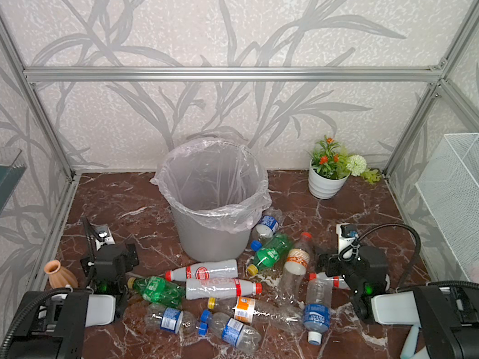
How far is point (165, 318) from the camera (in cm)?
83.3
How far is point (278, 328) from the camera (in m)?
0.873
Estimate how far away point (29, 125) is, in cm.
103.1
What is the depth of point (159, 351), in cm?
83.6
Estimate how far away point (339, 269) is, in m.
0.846
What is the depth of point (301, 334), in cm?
86.4
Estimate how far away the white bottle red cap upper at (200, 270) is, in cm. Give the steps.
Real size ≈ 20.6 cm
Edge pixels: (164, 272), (237, 268)
Size in pixels = √((237 − 164)² + (272 − 268)²) = 73 px
Focal length ≈ 340 px
Distance from the camera = focal length × real size / size in pixels = 340 × 20.6 / 73 = 95.9 cm
